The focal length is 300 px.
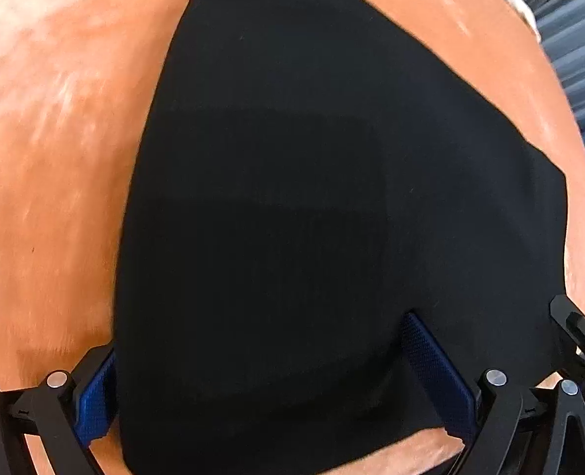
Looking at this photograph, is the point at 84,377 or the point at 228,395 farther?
the point at 228,395

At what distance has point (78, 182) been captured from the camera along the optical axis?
0.088m

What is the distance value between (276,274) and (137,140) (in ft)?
0.234

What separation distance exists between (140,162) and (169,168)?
0.036ft

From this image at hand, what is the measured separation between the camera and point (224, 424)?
89 mm

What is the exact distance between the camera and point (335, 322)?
0.108 metres

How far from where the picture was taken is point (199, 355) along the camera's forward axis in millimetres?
88

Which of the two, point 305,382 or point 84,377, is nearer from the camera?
point 84,377

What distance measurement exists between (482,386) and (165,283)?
97mm

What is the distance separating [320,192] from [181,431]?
0.098 meters

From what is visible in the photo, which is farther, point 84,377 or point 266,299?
point 266,299

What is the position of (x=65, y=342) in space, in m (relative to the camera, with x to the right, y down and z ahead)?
(-0.075, 0.036, 0.077)

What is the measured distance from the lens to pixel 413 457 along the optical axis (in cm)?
13.1

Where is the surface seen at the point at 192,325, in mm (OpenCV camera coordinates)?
(-30, 27, 88)

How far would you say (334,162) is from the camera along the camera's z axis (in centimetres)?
11.6

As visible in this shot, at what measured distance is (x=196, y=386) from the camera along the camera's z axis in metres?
0.086

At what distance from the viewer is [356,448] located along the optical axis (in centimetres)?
10.9

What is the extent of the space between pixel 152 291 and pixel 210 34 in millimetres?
100

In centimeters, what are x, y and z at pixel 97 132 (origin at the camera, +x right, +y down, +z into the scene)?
(-7.3, -4.0, 9.4)

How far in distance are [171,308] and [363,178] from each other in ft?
0.280

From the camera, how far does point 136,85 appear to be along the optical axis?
0.103 m
